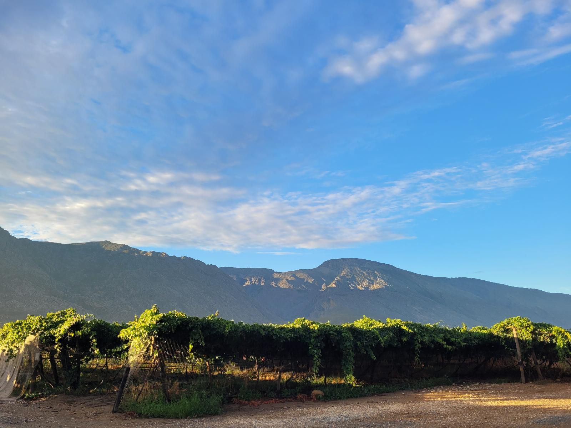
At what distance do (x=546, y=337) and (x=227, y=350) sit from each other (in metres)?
17.6

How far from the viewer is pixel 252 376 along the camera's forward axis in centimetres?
1435

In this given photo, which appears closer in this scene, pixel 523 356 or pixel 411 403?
pixel 411 403

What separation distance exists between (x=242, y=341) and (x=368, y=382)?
683cm

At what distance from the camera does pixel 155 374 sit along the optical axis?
40.6ft

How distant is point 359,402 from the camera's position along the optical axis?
13836 mm

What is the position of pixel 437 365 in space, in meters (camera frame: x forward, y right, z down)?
(19.48, 8.24, 8.20)

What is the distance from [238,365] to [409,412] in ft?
21.2

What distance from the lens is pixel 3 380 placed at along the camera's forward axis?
49.0ft

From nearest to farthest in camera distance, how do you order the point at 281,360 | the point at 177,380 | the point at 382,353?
1. the point at 177,380
2. the point at 281,360
3. the point at 382,353

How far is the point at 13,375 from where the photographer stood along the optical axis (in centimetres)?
1459

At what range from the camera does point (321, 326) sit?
1623cm

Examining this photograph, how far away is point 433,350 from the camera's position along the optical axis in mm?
19281

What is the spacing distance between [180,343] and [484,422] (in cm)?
999

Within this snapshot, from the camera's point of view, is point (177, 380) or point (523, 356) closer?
point (177, 380)

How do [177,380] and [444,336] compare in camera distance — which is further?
[444,336]

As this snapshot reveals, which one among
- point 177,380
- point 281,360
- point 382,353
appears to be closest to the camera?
point 177,380

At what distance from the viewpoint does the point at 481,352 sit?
67.3 feet

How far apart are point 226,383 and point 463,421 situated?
8224 mm

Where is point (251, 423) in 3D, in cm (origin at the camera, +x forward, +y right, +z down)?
(1033, -98, 601)

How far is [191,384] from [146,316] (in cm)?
294

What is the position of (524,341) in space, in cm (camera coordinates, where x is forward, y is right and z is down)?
(1972, 1307, 701)

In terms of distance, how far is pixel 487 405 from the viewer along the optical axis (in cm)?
1251
